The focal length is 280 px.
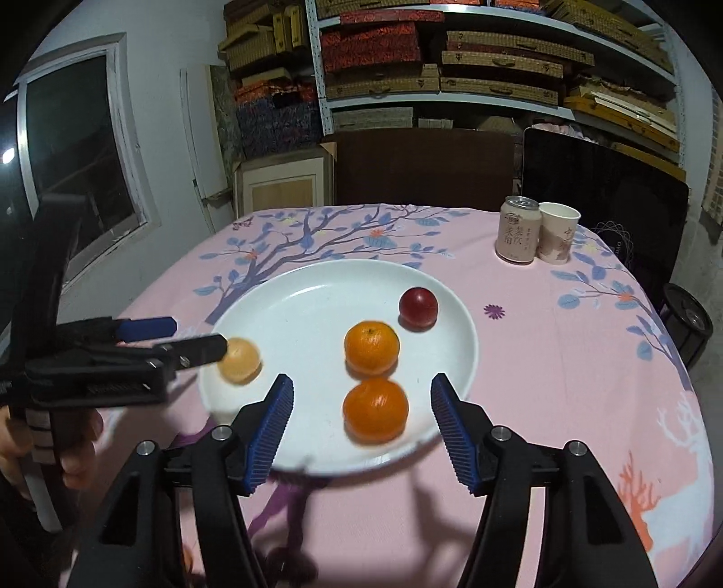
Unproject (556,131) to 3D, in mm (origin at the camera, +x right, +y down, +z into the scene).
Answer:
(836, -767, 801)

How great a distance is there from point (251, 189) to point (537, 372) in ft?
5.134

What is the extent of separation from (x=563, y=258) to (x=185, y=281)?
2.070 feet

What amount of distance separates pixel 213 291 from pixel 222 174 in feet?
4.499

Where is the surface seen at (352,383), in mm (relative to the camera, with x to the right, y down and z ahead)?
(-10, 65, 235)

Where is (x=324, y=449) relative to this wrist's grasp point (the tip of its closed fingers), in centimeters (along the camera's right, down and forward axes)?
(-3.0, 6.7, 5.6)

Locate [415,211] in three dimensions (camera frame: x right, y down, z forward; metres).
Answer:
(0.104, -0.196, 0.534)

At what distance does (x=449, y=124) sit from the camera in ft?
3.310

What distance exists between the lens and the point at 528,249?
13.78 inches

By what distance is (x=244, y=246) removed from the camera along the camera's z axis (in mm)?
505

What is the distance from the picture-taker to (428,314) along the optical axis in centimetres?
26.1

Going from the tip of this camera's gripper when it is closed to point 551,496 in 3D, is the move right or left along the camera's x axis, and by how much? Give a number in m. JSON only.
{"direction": "right", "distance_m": 0.057}

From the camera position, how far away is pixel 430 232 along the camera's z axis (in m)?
0.456

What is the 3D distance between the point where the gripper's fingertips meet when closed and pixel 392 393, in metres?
0.054

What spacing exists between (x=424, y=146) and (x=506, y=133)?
383mm

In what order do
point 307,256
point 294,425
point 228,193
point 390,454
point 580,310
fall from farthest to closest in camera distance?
point 228,193
point 307,256
point 580,310
point 294,425
point 390,454

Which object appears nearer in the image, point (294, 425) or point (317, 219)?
point (294, 425)

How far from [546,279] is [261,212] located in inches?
25.59

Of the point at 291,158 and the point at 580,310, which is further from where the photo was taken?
the point at 291,158

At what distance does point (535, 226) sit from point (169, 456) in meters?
0.436

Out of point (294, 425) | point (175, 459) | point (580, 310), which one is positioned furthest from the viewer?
point (580, 310)

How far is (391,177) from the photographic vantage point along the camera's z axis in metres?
1.179

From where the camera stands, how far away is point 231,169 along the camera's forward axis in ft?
4.511

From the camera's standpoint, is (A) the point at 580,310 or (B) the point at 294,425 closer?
(B) the point at 294,425

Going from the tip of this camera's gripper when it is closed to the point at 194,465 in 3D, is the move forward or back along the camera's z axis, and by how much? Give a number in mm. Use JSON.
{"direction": "back", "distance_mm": 71}

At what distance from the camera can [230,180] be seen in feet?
4.603

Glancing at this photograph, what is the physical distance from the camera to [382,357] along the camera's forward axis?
0.218 m
